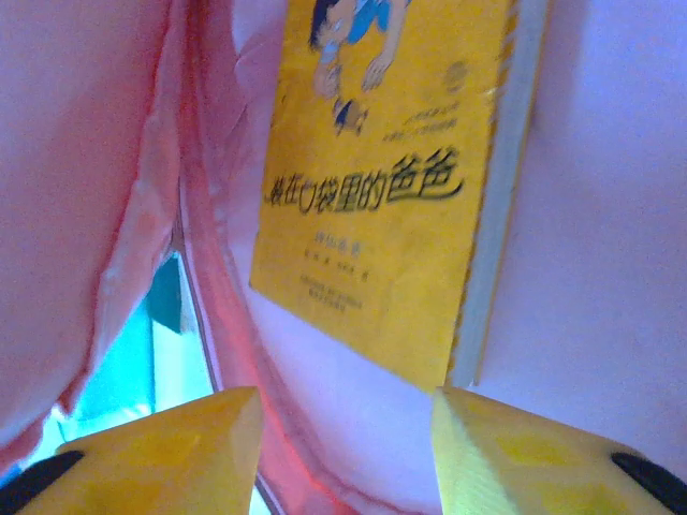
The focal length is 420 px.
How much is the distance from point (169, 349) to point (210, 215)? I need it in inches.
Somewhere around 10.7 in.

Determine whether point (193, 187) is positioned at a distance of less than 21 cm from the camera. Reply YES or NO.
NO

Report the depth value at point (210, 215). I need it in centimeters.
It's about 26.8 cm away.

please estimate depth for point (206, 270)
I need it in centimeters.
That's 26.7 cm.

